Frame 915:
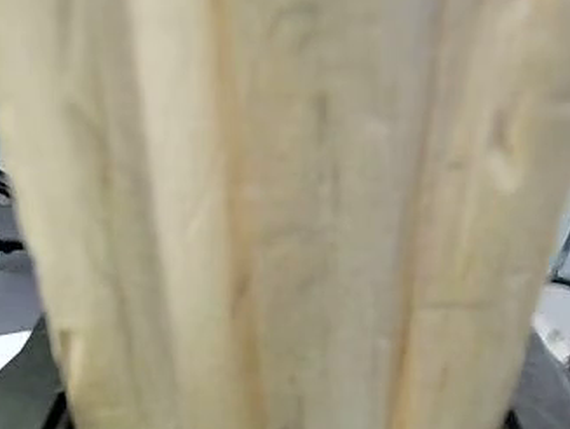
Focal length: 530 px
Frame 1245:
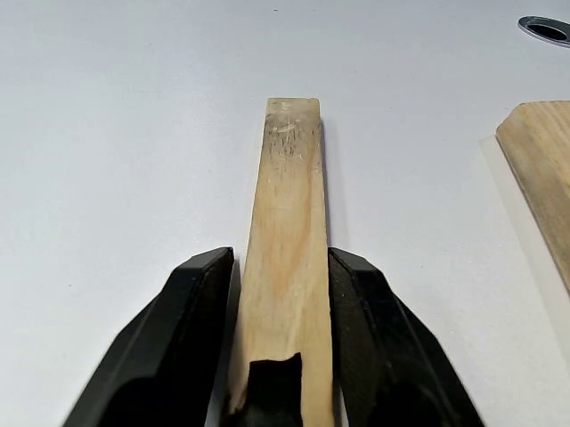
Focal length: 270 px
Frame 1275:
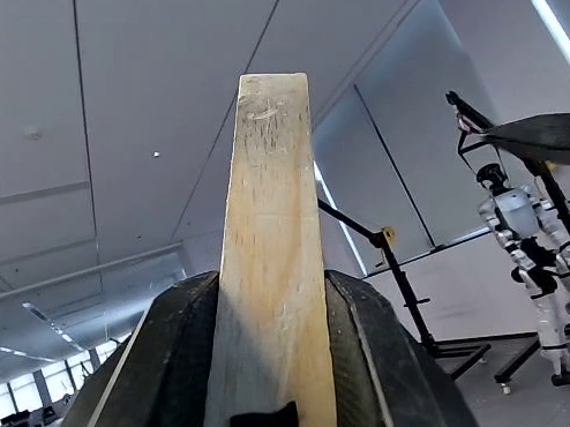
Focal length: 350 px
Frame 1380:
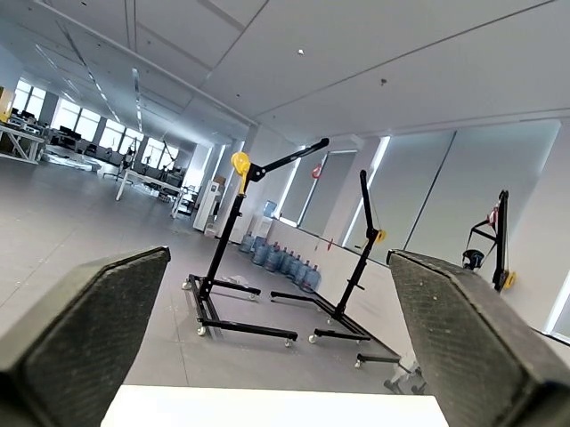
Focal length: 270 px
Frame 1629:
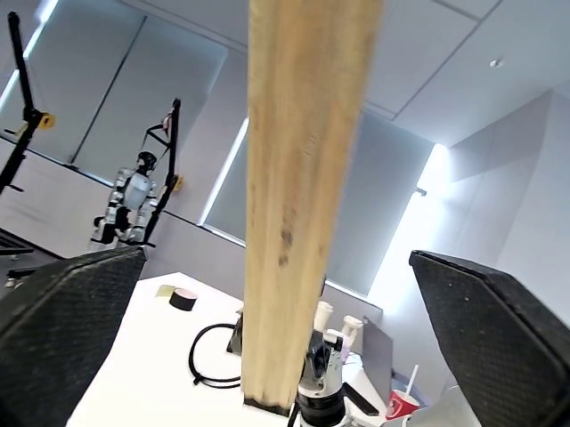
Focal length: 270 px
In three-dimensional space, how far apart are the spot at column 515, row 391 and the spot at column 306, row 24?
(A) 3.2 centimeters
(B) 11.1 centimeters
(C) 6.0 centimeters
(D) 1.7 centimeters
(B) 11.1 centimeters
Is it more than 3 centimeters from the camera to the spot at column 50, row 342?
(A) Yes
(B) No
(A) Yes
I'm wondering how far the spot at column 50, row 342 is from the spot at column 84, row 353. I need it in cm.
1.4 centimeters
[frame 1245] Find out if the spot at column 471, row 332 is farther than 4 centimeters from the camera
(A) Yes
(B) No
(A) Yes
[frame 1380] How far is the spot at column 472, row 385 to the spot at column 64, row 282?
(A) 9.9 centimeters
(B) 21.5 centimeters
(A) 9.9 centimeters
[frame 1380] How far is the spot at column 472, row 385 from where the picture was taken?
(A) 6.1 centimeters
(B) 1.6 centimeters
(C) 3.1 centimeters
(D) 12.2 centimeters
(A) 6.1 centimeters
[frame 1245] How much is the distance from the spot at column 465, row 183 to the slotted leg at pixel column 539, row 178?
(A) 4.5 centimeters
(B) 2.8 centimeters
(B) 2.8 centimeters
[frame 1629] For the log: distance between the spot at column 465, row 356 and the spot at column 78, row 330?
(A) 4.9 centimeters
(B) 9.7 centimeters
(B) 9.7 centimeters
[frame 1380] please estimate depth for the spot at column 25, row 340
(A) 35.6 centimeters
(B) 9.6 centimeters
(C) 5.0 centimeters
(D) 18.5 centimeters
(C) 5.0 centimeters
